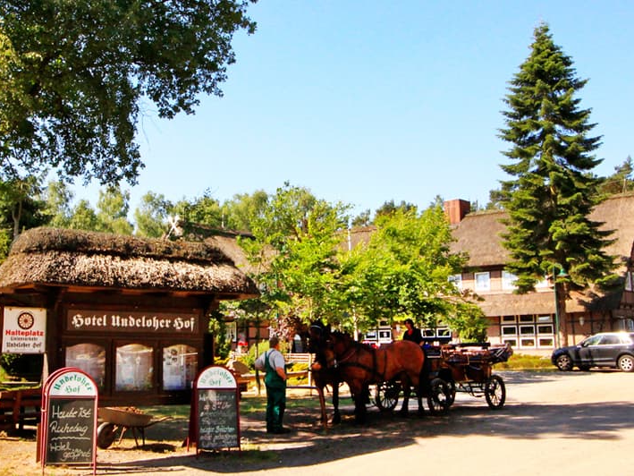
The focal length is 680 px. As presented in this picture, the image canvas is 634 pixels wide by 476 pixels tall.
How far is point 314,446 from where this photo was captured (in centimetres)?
1157

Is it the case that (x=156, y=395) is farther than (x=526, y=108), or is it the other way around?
(x=526, y=108)

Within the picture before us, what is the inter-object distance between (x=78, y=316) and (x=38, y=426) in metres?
1.88

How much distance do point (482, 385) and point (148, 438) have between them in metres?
7.63

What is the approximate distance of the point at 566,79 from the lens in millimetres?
41221

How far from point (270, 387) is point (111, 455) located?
307 cm

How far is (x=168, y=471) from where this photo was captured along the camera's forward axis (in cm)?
954

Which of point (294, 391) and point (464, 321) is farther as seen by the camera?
point (464, 321)

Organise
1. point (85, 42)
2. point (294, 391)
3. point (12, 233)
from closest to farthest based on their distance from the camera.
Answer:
1. point (85, 42)
2. point (294, 391)
3. point (12, 233)

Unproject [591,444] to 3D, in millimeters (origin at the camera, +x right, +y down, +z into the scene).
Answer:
(4363, 3276, 10804)

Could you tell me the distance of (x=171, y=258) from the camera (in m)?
12.1

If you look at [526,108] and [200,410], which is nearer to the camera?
[200,410]

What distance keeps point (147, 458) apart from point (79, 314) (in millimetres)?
2580

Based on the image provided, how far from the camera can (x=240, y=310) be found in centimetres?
2443

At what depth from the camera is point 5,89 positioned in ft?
38.2

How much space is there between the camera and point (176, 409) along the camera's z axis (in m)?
18.6

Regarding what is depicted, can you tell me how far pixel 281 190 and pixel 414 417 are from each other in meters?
14.0

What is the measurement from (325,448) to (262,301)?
36.3ft

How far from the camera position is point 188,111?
1604cm

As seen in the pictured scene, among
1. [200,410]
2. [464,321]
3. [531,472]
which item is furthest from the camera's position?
[464,321]

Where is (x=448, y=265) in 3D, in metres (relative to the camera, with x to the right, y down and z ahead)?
(6.00, 1.25, 31.05)

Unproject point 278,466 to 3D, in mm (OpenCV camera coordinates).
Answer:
(-567, 3369, 10032)

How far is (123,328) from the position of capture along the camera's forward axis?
11.6 meters
